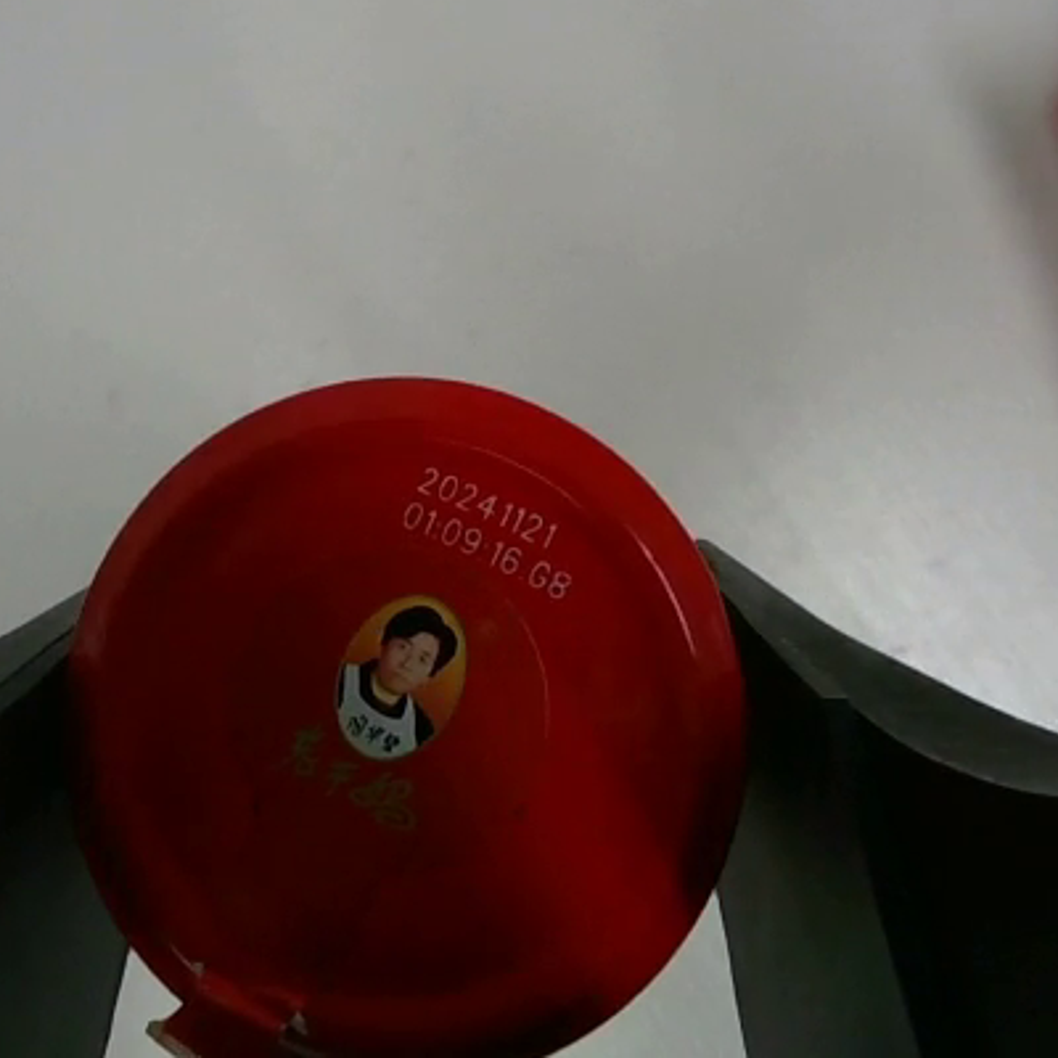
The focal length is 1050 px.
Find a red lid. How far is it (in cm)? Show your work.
Position in the image: (408, 675)
Endpoints: (81, 721), (742, 715)
Size in the image = √((742 − 81)² + (721 − 715)²) = 661 px
Actual size ≈ 6.2 cm
Distance from the camera = focal length × actual size ÷ size in the image = 1050 × 6.2 ÷ 661 = 9.8 cm
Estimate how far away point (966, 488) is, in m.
0.278
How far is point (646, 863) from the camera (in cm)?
9.7
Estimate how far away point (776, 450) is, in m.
0.282
